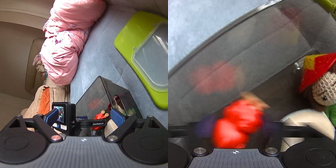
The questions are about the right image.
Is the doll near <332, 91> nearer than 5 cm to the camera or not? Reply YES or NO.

NO

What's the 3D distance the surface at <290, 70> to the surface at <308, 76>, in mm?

Around 48 mm.

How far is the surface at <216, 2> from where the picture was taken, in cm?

23.5 cm from the camera.

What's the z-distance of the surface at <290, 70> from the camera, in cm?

The depth is 18.0 cm.

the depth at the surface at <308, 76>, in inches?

About 5.3 in.

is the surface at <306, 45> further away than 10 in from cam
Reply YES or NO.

NO

